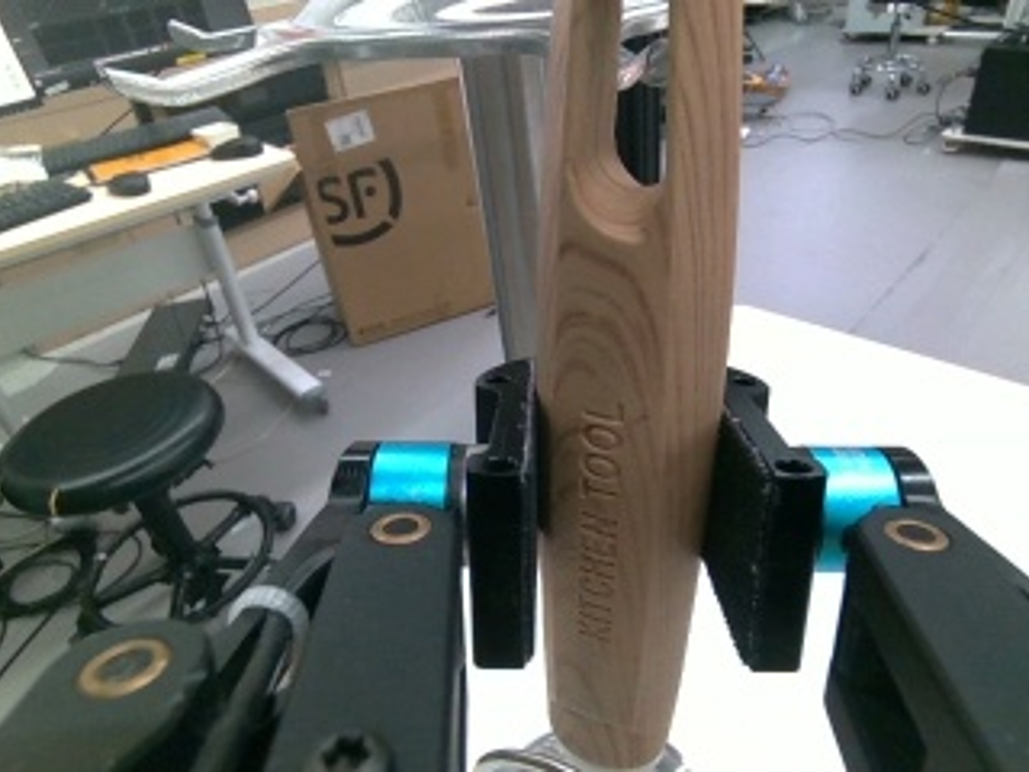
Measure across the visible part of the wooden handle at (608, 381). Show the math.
Actual span ≈ 2.4 cm
Opposite edges: (538, 378), (721, 386)
Apparent span = √((721 - 538)² + (386 - 378)²) = 183 px
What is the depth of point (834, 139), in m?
3.10
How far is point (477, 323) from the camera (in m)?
2.07
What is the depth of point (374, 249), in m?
1.89
